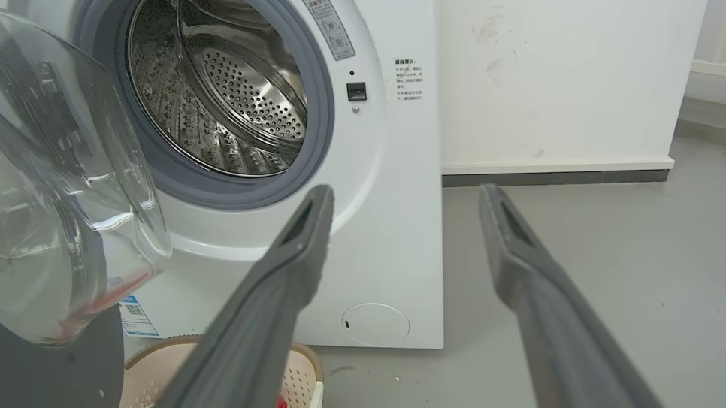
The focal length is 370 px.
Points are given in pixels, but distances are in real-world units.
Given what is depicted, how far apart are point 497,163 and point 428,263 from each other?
655mm

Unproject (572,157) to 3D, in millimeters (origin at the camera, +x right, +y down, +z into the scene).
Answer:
(615, -136, 1042)

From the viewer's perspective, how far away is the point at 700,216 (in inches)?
34.72

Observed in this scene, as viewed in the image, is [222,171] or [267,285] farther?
[222,171]

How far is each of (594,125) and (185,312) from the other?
42.76 inches

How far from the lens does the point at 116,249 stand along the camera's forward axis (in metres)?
0.339

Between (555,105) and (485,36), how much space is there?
27.8 cm

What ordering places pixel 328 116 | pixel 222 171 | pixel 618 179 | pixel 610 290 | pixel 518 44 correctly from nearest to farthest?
1. pixel 328 116
2. pixel 222 171
3. pixel 610 290
4. pixel 518 44
5. pixel 618 179

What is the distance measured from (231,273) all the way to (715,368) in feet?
2.701

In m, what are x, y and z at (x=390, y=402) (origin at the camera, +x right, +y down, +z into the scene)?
(0.045, 0.328, 0.638)

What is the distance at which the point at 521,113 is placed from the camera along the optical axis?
3.271 ft

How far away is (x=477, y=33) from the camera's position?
0.906 m

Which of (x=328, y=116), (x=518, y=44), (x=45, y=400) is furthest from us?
(x=518, y=44)

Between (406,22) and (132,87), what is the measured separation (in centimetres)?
43.9

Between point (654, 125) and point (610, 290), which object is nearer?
point (610, 290)

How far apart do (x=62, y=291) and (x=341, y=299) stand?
0.382m

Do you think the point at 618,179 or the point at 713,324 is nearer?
the point at 713,324

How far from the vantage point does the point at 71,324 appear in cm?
32.7

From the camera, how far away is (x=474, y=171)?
111.0 centimetres

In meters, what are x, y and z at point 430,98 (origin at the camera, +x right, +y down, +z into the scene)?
(0.075, -0.120, 0.412)

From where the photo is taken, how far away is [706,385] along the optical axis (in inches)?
21.92

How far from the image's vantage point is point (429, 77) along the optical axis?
400mm

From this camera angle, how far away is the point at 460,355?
68.6 cm
